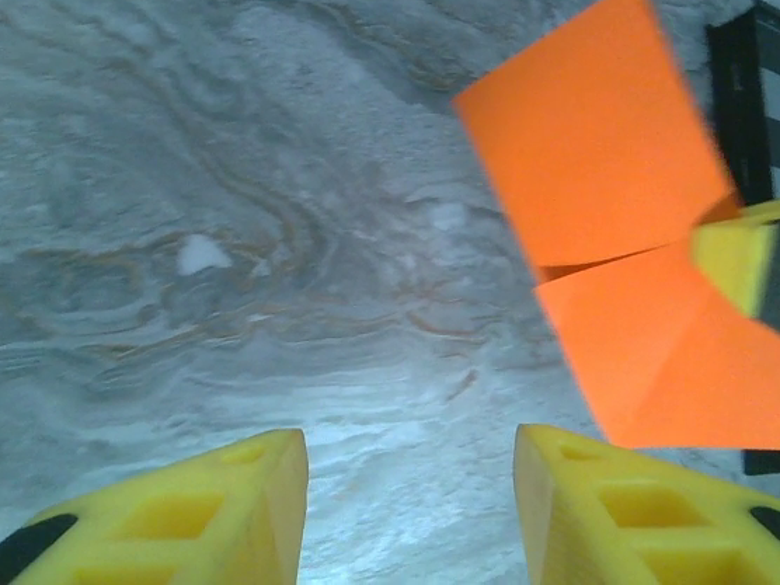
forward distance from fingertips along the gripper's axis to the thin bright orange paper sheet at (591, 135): 165 mm
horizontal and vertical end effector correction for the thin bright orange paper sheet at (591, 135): 79 mm right; 14 mm up
